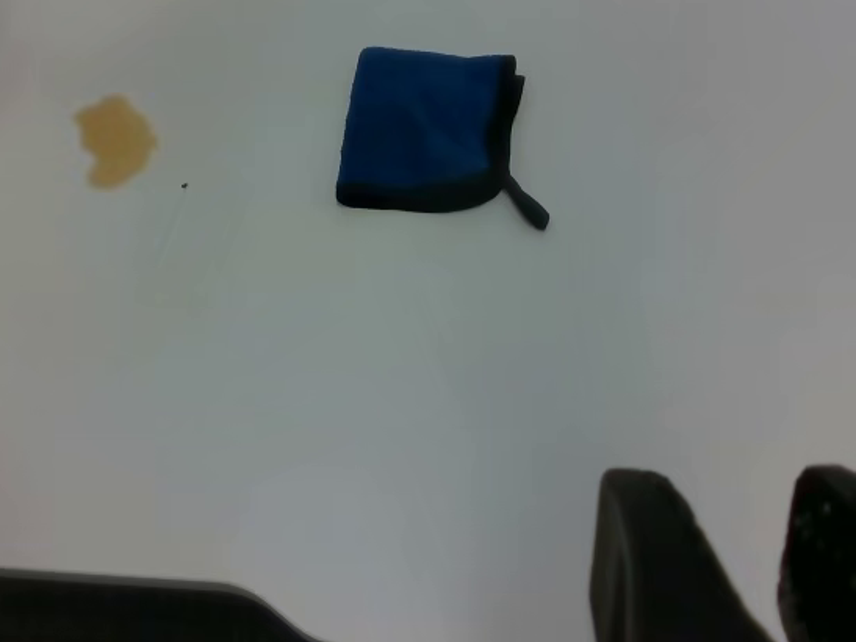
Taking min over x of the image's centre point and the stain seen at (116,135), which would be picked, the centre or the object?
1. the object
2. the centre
1. the object
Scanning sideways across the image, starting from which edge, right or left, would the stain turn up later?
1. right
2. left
1. right
